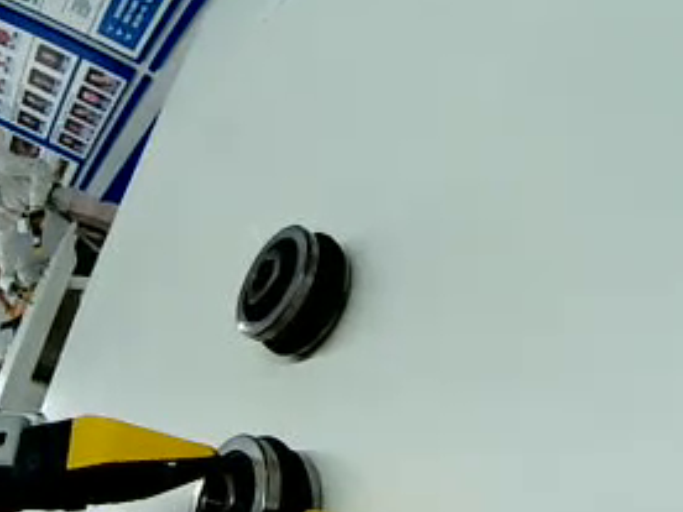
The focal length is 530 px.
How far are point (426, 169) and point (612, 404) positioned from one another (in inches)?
3.87

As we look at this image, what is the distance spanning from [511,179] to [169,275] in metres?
0.278

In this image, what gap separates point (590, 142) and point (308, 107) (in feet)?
0.615

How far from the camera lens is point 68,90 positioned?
273.2 cm

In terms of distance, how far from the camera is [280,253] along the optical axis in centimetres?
17.3

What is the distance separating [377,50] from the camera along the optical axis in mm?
235

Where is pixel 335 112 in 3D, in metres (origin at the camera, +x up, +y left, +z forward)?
(0.068, 0.001, 0.242)

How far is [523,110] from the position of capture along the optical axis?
0.136 metres

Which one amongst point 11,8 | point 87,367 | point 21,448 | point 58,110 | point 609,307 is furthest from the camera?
point 58,110

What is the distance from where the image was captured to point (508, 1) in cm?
16.2

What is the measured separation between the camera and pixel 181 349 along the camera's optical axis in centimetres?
26.4

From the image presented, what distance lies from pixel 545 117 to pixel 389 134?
0.242 feet

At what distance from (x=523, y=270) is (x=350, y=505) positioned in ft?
0.229

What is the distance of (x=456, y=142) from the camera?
157mm

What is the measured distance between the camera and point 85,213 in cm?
202.6

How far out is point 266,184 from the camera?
27.6 cm

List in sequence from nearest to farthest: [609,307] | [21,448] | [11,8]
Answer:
[609,307] < [21,448] < [11,8]

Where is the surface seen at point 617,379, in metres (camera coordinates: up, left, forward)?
(-0.021, -0.052, 0.084)

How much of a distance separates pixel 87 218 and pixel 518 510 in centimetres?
225.1

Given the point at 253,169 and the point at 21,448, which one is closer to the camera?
the point at 21,448

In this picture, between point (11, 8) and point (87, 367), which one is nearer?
point (87, 367)

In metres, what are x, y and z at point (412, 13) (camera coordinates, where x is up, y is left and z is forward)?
(0.109, -0.037, 0.220)

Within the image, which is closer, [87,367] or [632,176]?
[632,176]
